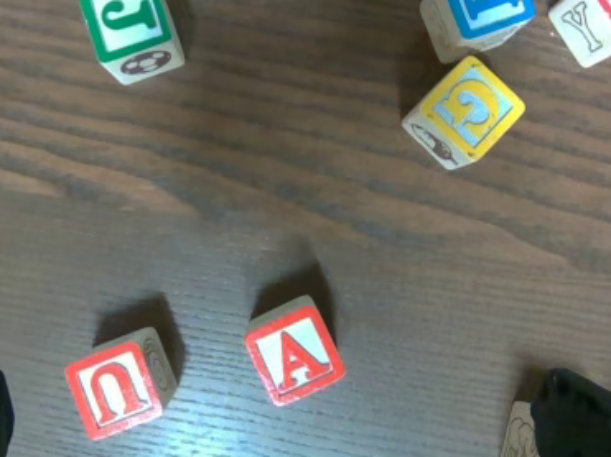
**Give your best guess for how wide the cube at x=290, y=359 is. Use inches. Just the number.**
1.2

**I'd like the distance from the camera to the cube at x=290, y=359. Use inches. Just the number.**
7.8

